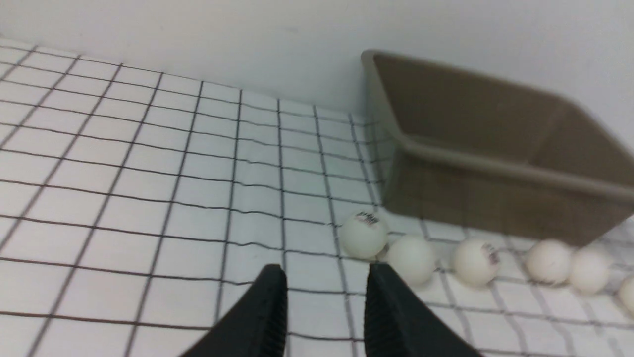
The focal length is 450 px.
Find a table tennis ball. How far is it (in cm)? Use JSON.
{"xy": [476, 259], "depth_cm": 37.1}
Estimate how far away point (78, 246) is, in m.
0.306
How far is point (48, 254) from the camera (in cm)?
29.4
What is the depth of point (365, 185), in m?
0.467
